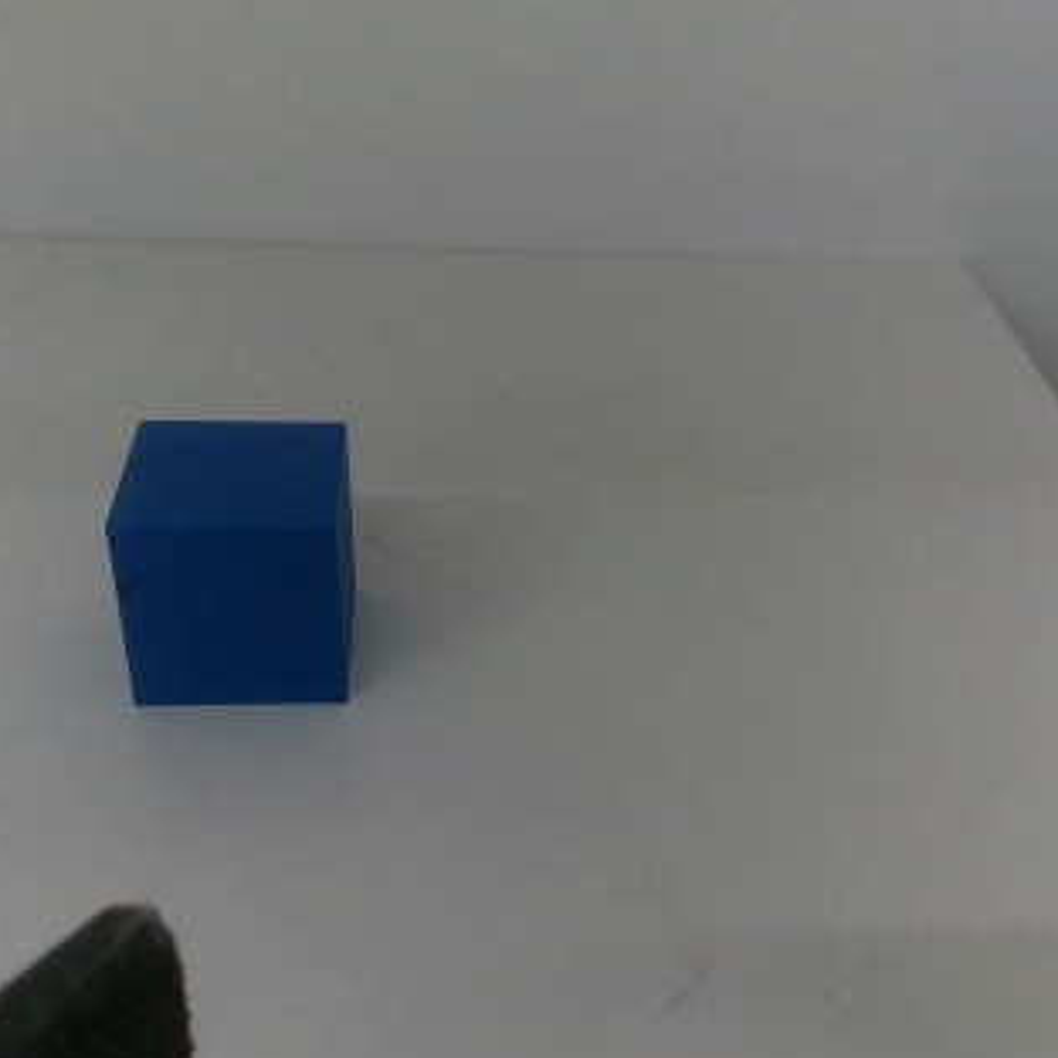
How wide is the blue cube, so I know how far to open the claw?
I'd say 5 centimetres.
